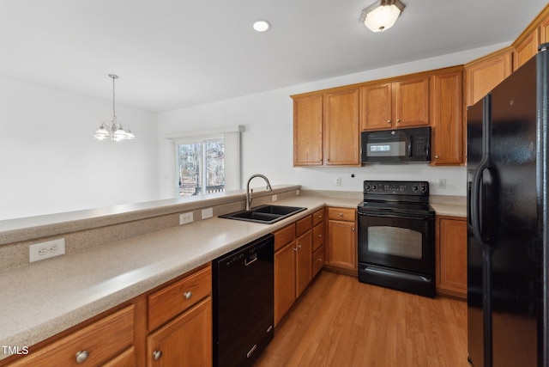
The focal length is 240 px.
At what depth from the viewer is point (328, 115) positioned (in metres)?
3.16

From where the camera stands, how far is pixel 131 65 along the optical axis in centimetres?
301

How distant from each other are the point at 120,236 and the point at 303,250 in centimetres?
155

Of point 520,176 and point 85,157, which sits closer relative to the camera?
point 520,176

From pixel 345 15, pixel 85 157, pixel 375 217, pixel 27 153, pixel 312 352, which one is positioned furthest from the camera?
pixel 85 157

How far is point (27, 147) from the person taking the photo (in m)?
3.43

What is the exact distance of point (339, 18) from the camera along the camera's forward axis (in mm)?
2100

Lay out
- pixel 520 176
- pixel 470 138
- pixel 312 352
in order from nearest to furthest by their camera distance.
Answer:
pixel 520 176 < pixel 470 138 < pixel 312 352

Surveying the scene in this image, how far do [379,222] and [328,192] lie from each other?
1039mm

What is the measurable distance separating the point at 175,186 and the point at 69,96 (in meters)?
2.32

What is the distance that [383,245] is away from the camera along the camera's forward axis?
8.50 feet

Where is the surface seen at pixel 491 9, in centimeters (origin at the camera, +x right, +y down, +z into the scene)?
(182, -145, 200)

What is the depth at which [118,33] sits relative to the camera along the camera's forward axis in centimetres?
232

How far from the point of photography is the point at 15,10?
1.98 meters

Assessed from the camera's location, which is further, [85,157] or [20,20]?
[85,157]

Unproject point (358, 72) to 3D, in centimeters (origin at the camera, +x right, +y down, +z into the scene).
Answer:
(114, -151, 325)

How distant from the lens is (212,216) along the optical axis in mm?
2055

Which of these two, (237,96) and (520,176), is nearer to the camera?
(520,176)

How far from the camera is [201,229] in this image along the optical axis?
166cm

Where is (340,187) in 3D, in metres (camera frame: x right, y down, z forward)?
(0.96, 0.06, 3.44)

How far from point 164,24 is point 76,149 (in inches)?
119

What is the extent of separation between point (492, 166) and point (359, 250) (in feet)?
5.95

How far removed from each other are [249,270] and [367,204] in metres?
1.83
